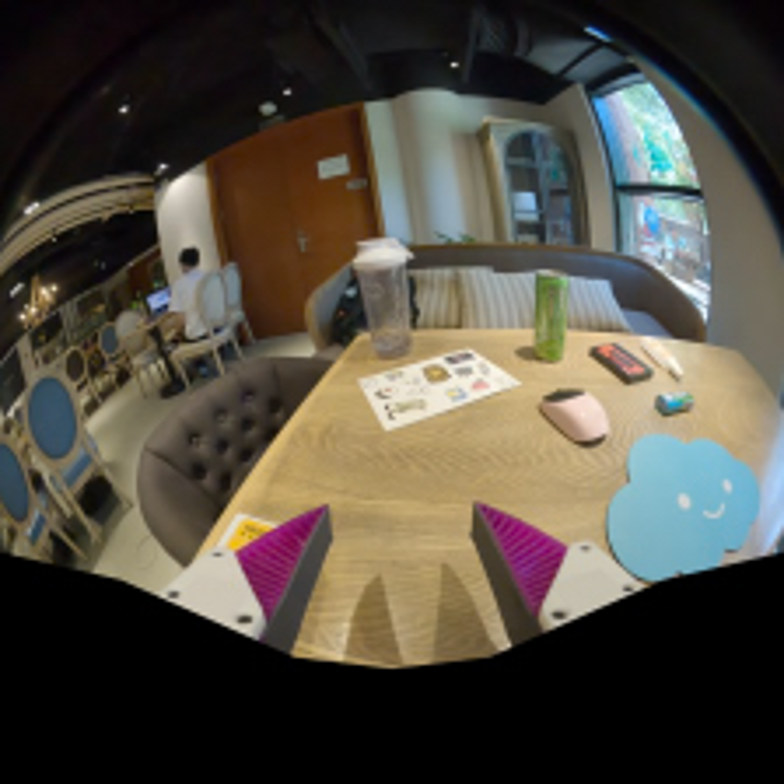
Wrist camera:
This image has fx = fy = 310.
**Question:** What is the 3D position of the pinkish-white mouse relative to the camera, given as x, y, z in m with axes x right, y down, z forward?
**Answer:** 0.221, 0.032, 0.313

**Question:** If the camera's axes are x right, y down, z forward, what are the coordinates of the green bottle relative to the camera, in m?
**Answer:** 0.257, -0.126, 0.438

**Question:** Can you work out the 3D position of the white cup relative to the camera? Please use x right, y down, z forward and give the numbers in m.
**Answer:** -0.016, -0.162, 0.504

